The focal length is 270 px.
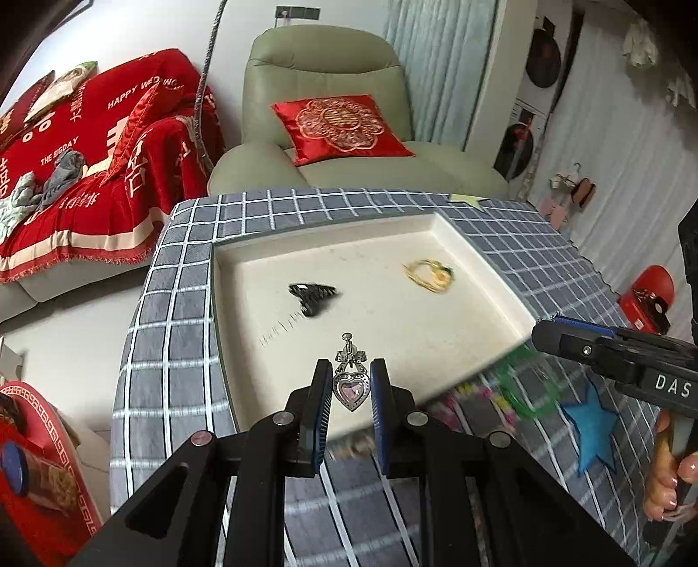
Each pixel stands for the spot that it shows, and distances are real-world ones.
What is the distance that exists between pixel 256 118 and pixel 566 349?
1163mm

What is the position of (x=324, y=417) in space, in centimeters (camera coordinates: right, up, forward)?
(-1.0, -4.2, 8.9)

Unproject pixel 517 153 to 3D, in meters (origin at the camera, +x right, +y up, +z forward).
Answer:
(1.038, 0.911, 1.272)

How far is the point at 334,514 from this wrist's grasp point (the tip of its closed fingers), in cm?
11.0

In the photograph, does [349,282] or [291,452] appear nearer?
[291,452]

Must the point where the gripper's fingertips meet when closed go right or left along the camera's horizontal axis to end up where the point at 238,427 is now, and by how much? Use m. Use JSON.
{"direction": "left", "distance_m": 0.069}

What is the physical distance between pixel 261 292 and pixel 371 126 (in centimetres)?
84.2

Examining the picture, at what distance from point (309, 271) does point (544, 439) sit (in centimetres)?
29.5

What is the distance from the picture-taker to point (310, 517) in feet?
0.439

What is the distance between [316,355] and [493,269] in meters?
0.221

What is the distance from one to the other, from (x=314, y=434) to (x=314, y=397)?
0.018 m

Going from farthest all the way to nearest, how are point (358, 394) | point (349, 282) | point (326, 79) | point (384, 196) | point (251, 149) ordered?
point (326, 79), point (251, 149), point (384, 196), point (349, 282), point (358, 394)

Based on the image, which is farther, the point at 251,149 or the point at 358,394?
the point at 251,149

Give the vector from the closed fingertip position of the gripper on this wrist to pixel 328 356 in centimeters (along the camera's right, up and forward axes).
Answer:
(-1.9, -1.2, 8.6)

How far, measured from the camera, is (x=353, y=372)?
0.412ft

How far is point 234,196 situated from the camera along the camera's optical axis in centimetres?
37.0

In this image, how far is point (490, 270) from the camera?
0.940 ft

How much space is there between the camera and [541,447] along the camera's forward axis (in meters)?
0.173

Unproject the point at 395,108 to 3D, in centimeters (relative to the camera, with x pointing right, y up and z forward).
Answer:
(20.6, 89.6, 102.7)

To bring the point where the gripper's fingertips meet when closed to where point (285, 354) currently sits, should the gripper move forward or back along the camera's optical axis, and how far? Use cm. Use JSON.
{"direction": "forward", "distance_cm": 8.2}

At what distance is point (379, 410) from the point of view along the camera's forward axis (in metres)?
0.086

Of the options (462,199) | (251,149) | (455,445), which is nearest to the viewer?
(455,445)

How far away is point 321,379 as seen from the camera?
10.5 centimetres

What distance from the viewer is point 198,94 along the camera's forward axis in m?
0.480

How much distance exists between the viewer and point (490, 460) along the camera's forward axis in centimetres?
5.7

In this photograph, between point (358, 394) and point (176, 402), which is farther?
point (176, 402)

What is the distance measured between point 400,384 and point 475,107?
1.306 metres
